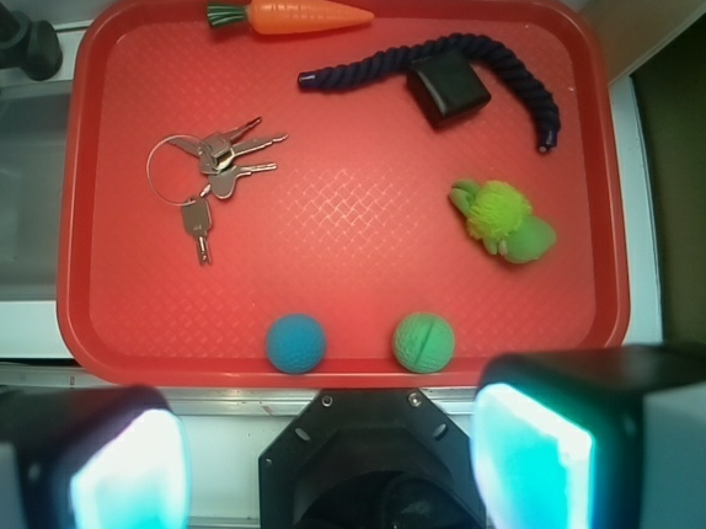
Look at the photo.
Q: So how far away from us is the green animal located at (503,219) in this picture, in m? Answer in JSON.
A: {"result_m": 0.276}
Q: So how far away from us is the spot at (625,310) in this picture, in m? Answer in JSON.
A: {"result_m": 0.293}
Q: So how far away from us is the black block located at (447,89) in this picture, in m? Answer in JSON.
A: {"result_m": 0.291}
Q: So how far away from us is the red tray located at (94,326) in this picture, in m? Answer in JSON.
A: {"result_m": 0.281}
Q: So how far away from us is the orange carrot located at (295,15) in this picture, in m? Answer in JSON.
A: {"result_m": 0.295}
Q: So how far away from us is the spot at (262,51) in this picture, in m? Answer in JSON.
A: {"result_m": 0.309}
